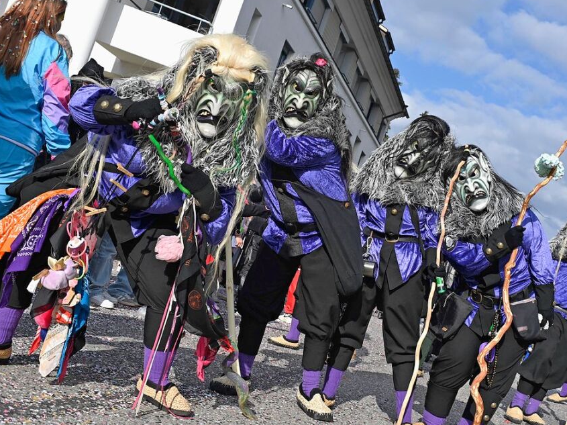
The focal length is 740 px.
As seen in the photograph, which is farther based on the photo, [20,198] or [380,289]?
[380,289]

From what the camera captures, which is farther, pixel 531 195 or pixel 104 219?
pixel 531 195

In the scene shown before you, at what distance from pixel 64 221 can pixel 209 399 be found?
143cm

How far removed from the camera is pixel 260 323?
5002mm

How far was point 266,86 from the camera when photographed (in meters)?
4.01

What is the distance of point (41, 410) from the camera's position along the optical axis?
3293mm

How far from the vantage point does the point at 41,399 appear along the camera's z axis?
3442mm

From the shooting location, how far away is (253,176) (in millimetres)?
4047

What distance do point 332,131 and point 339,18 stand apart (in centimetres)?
1988

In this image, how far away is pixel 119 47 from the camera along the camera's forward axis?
627 inches

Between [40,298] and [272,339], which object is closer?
[40,298]

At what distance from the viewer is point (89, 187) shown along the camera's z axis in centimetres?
383

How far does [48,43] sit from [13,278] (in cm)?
135

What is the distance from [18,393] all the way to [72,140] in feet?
9.39

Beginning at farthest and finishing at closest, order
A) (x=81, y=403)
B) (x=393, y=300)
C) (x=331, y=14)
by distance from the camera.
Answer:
1. (x=331, y=14)
2. (x=393, y=300)
3. (x=81, y=403)

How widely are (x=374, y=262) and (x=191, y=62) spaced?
2042 mm

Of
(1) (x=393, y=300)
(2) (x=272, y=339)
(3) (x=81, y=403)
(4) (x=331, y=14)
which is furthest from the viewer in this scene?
(4) (x=331, y=14)

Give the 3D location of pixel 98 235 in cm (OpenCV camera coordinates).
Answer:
(-97, 12, 390)

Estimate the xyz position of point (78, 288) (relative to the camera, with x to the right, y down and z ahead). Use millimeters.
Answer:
(-1054, 389, 3796)

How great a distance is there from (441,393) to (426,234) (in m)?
1.10

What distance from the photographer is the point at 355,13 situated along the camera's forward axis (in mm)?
24655

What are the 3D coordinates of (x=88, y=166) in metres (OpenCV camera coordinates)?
(-1.02, -0.24, 3.85)

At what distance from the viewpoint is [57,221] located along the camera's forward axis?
3849 millimetres
